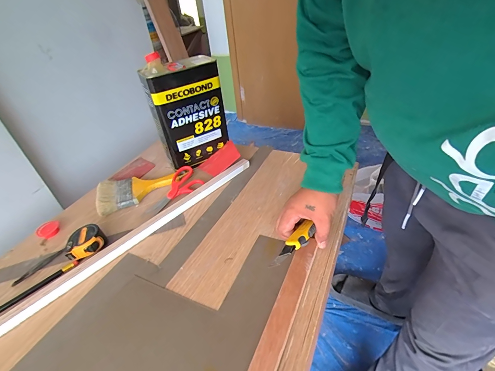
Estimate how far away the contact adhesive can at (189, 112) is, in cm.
66.1
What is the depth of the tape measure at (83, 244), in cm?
51.7
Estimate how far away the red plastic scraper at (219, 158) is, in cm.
68.6
